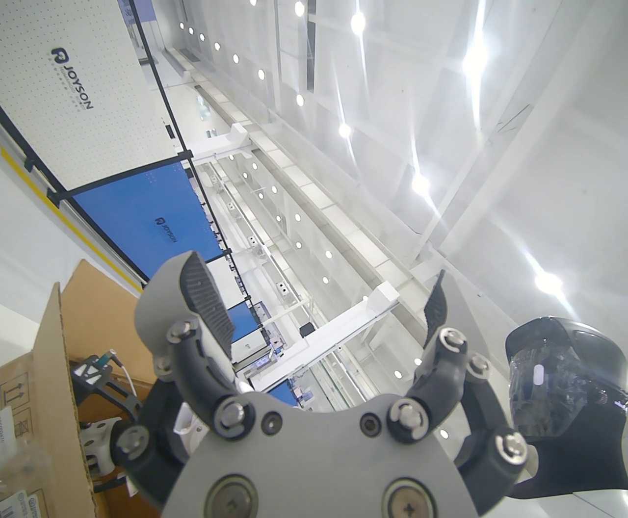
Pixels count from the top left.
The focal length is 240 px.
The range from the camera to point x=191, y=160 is 2.11 meters.
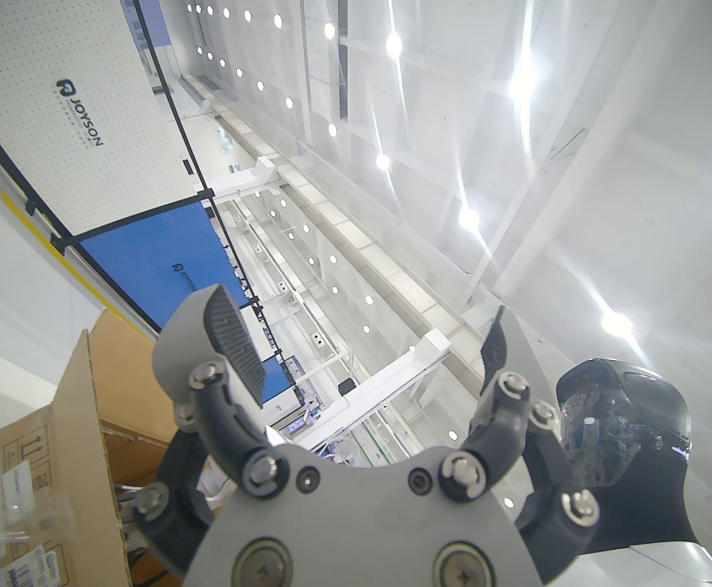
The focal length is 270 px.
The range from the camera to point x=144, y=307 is 2.42 meters.
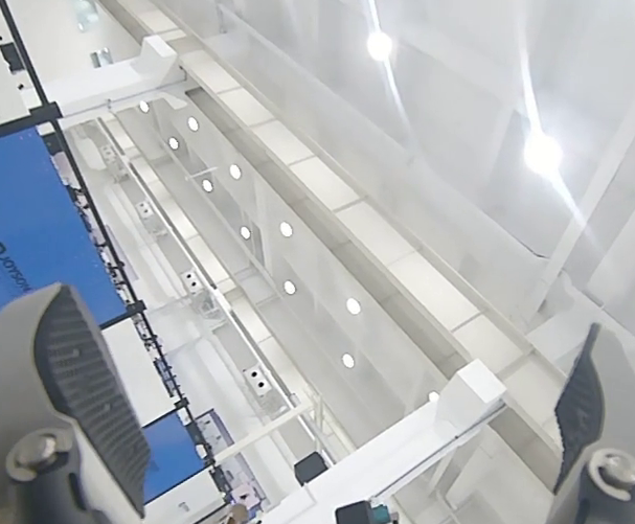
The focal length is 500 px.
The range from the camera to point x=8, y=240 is 2.48 meters.
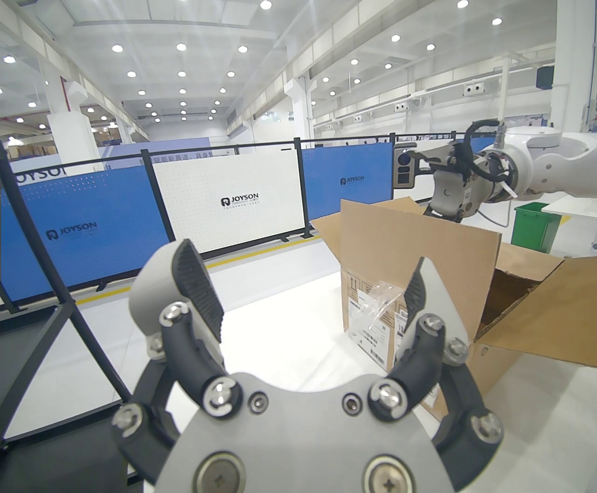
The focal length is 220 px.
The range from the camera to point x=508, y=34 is 4.01 meters.
